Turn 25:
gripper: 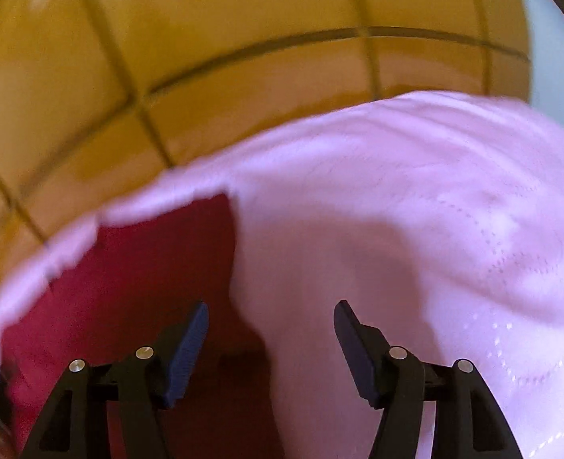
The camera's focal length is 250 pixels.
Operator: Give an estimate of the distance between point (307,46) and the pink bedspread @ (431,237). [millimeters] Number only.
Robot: 330
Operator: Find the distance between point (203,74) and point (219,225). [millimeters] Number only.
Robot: 248
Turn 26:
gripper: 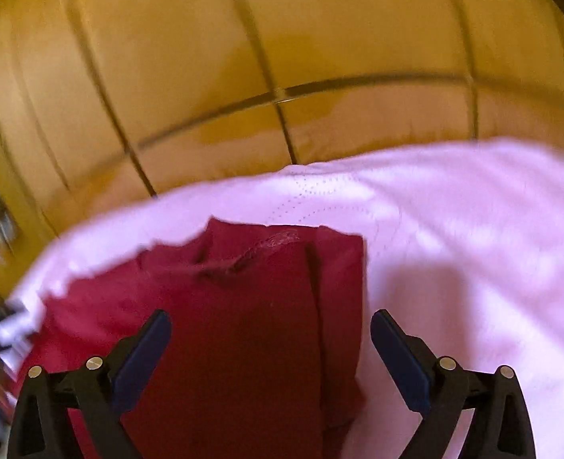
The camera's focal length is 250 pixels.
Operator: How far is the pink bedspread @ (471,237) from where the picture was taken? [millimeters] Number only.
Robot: 195
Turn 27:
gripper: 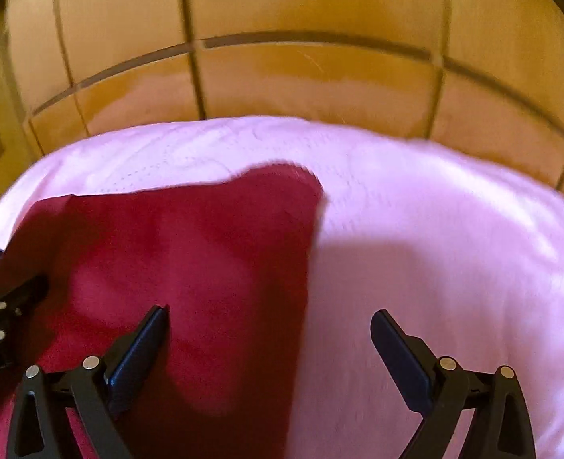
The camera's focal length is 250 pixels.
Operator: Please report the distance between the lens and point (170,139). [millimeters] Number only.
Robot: 336
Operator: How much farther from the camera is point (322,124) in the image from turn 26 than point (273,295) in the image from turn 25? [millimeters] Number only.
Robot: 268
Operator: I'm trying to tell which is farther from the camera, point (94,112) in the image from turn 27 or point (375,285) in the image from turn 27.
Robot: point (94,112) in the image from turn 27
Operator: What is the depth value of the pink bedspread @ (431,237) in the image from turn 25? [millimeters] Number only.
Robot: 158
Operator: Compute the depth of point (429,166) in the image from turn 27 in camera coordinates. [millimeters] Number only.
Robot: 250
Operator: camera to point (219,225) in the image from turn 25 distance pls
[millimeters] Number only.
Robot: 214
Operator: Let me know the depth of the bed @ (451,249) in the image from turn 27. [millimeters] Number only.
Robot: 173
